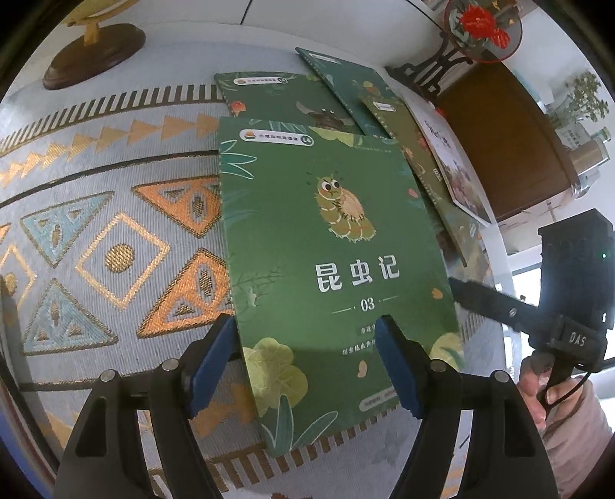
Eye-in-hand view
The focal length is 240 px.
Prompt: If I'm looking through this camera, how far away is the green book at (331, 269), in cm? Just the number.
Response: 14.1

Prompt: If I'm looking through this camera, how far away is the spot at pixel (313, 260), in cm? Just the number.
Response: 13.8

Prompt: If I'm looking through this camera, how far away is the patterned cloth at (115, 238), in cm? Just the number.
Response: 10.1

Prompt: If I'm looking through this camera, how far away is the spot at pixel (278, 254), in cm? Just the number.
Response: 13.2

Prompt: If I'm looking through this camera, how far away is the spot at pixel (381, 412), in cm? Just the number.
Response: 14.1

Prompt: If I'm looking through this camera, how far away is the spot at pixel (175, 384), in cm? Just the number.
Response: 6.1

